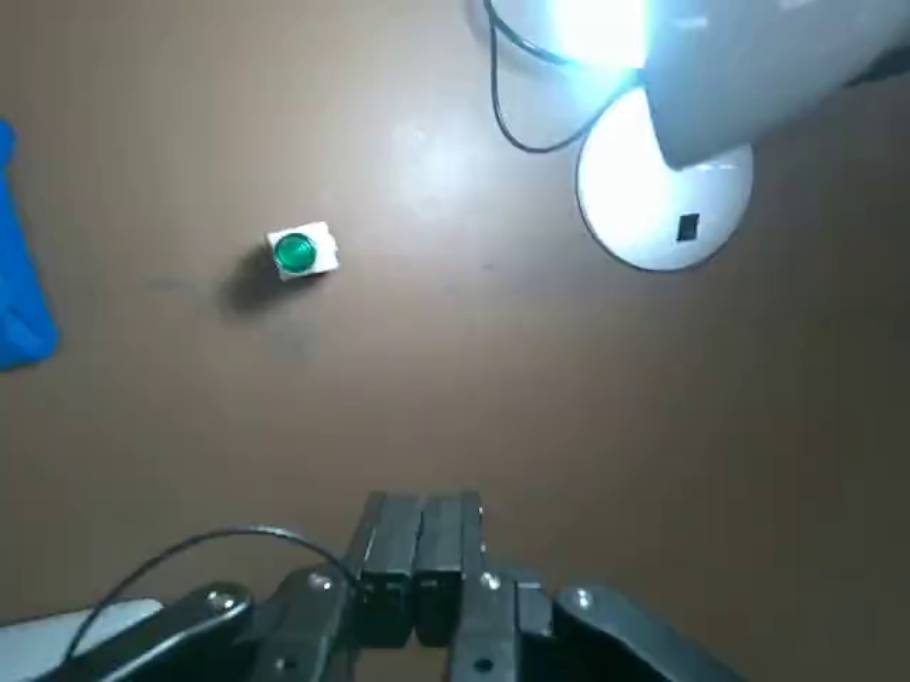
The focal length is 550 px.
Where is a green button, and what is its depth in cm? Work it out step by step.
Position in the image: (295, 249)
Edges: (275, 254), (316, 254)
Size in the image = 316 - 275 = 41 px
Real size ~ 2.3 cm
Depth = focal length * real size / size in the image = 550 * 2.3 / 41 = 30.9 cm
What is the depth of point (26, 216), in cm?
36.5
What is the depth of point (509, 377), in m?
0.438
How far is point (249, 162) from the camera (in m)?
0.378
